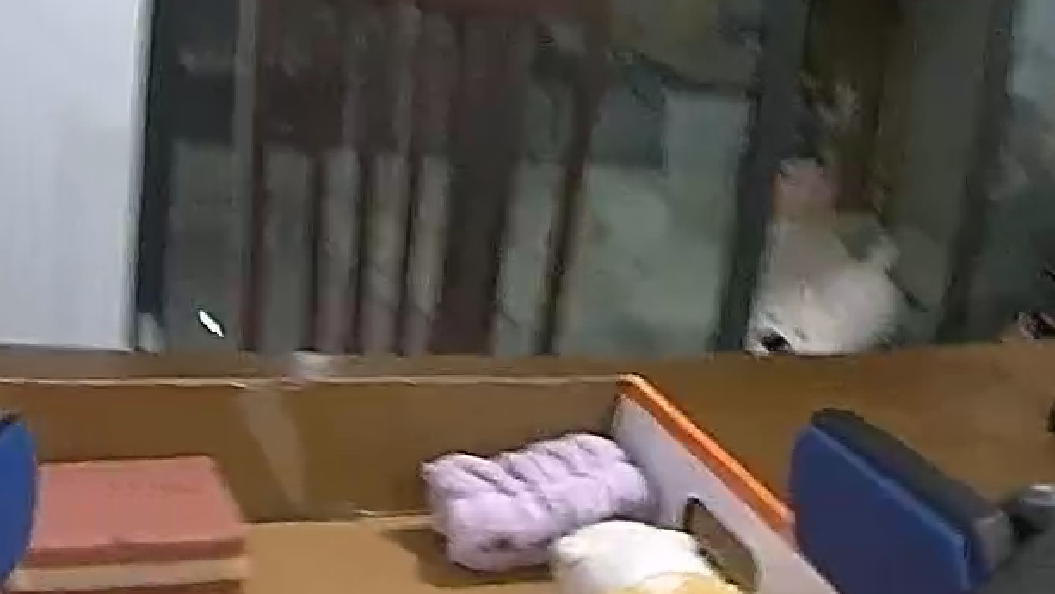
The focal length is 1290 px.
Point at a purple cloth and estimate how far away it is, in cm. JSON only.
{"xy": [534, 493], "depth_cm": 55.8}
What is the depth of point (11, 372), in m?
0.697
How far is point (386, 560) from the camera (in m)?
0.549
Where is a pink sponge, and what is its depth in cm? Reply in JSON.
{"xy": [129, 520], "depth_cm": 49.9}
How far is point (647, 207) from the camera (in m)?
2.438
